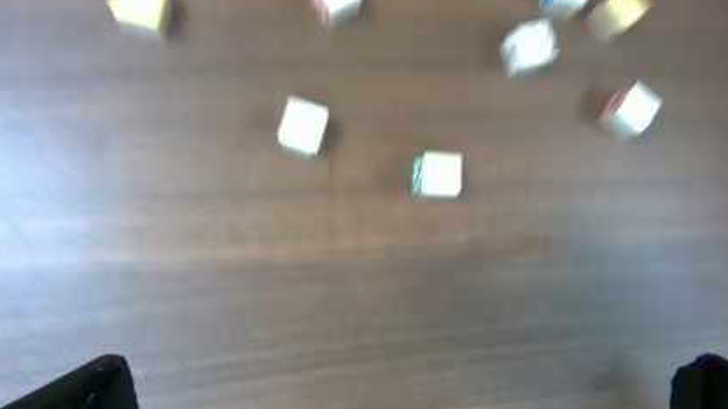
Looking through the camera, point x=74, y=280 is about 417 mm away.
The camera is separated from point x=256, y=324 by 435 mm.
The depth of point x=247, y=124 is 442 mm.
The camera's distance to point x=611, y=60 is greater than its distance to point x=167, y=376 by 74 mm.
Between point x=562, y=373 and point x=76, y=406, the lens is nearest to point x=76, y=406.
